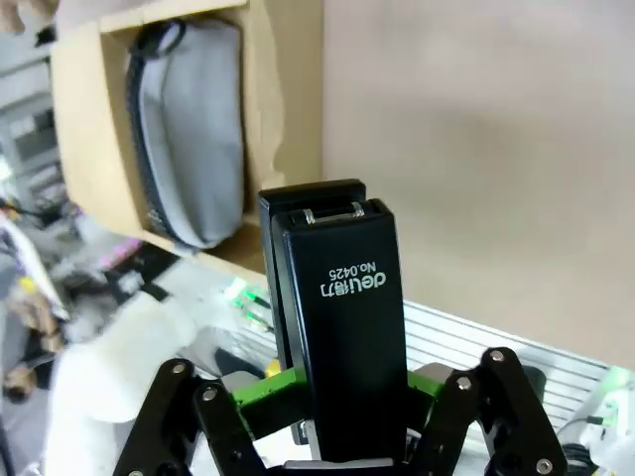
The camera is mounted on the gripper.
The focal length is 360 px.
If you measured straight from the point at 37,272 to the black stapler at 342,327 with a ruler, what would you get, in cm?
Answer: 225.4 cm
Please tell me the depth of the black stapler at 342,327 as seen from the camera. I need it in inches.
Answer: 3.7 in
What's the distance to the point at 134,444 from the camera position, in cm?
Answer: 7.9 cm
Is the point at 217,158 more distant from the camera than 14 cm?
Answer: yes
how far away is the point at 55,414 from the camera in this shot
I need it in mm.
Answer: 399 mm
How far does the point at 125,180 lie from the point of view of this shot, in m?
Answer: 0.340 m
